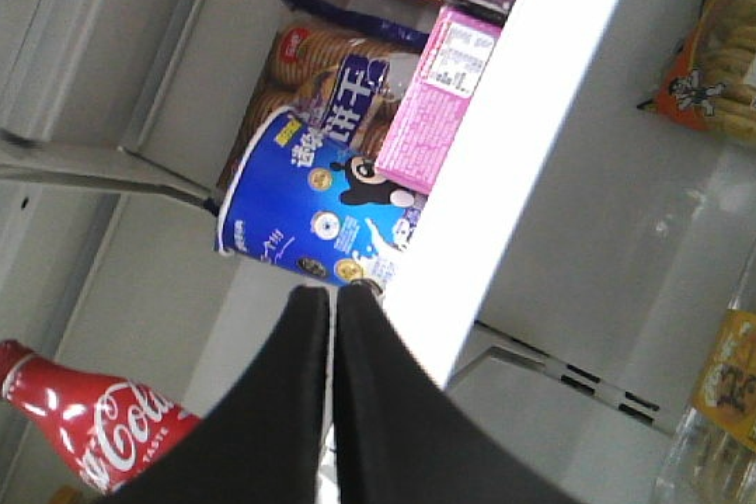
(1) to get to the yellow label located at [741, 385], which way does the gripper go and how far on each axis
Solution: Looks like 24.5 cm right, 20.2 cm down and 23.8 cm forward.
